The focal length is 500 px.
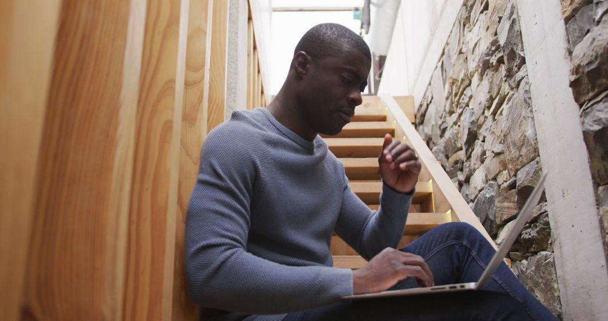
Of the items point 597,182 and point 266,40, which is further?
point 266,40

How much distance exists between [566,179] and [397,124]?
2.09 m

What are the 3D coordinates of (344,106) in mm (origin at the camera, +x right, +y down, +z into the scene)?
(105, -139, 1283)

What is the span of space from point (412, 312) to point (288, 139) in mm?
520

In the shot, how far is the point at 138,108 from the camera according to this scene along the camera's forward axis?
958 mm

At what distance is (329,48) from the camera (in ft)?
4.26

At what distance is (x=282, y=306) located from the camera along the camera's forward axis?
0.90 metres

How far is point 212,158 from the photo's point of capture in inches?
41.4

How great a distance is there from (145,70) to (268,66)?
12.4ft

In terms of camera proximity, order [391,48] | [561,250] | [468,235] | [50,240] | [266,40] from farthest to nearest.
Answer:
[391,48] > [266,40] > [561,250] > [468,235] > [50,240]

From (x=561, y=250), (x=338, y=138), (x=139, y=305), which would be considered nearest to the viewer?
(x=139, y=305)

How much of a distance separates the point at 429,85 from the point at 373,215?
256 centimetres

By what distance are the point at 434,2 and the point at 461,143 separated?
1.23m

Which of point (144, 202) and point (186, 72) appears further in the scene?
point (186, 72)

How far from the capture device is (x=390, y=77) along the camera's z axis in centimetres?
605

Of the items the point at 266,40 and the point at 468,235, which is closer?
the point at 468,235

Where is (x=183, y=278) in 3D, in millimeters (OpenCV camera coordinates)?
(-250, 244, 1028)

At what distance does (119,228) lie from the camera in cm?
78

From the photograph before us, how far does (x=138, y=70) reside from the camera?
0.87 meters

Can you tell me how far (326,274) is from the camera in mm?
915

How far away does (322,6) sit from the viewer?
23.1 ft

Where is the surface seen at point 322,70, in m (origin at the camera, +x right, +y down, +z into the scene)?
(0.05, -0.24, 1.29)

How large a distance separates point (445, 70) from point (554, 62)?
1729mm
